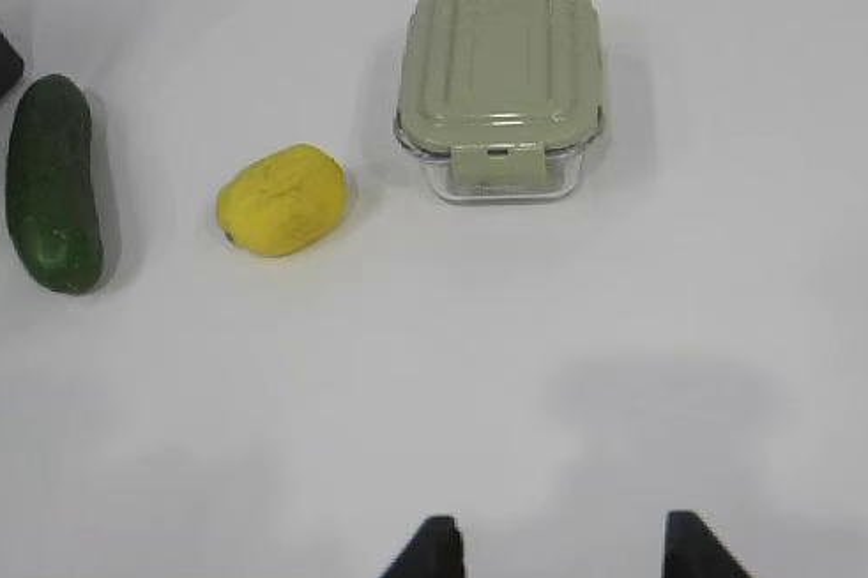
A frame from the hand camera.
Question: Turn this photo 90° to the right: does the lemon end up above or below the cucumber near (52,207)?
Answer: below

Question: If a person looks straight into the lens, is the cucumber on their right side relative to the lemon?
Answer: yes

